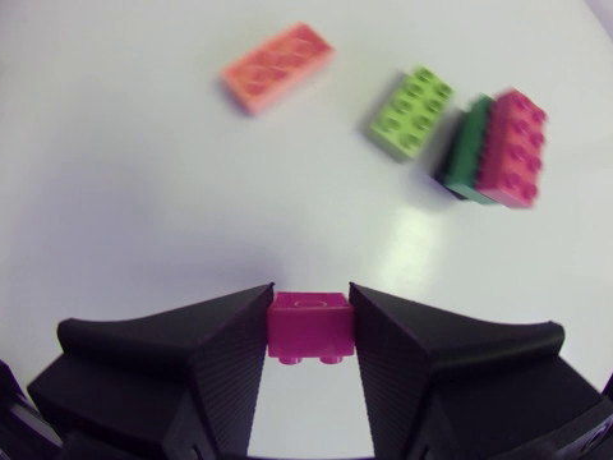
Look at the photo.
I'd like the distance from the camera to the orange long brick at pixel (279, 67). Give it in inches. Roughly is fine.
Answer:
around 6 inches
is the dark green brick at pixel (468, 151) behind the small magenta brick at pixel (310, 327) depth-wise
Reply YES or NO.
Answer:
YES
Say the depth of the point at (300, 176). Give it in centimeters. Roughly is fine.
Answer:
around 17 centimeters
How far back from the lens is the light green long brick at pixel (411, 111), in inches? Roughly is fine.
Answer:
around 6 inches
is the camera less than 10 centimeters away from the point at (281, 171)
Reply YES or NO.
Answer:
NO
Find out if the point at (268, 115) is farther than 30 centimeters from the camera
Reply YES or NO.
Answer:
NO
